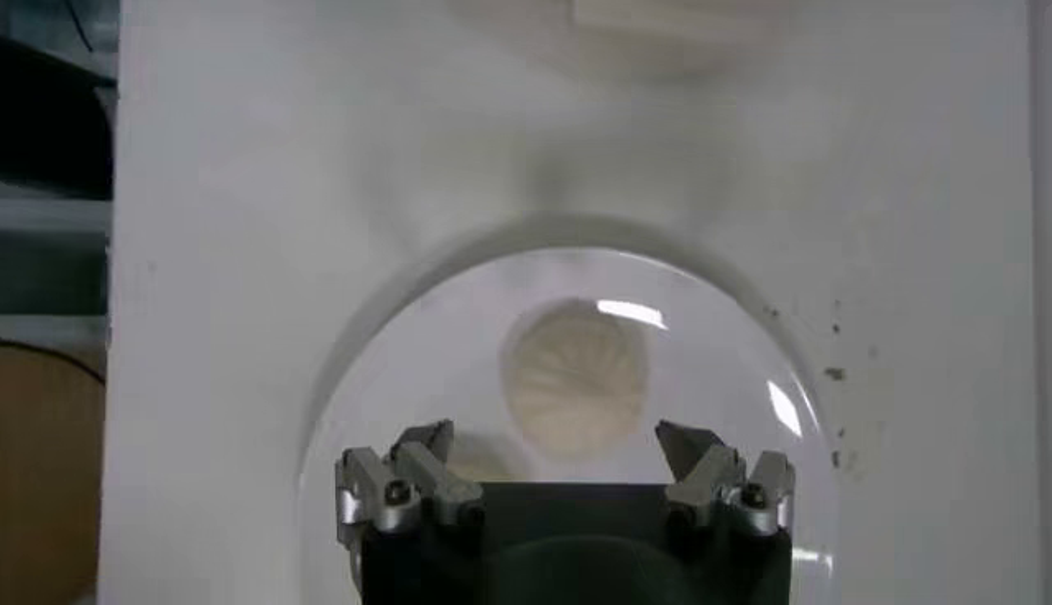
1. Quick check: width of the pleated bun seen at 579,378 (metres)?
Around 0.090 metres across.
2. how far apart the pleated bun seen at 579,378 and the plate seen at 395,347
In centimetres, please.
The distance is about 11.1 centimetres.
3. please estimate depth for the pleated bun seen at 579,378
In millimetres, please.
Its depth is about 328 millimetres.
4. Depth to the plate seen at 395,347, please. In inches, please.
The camera is 11.8 inches from the plate seen at 395,347.
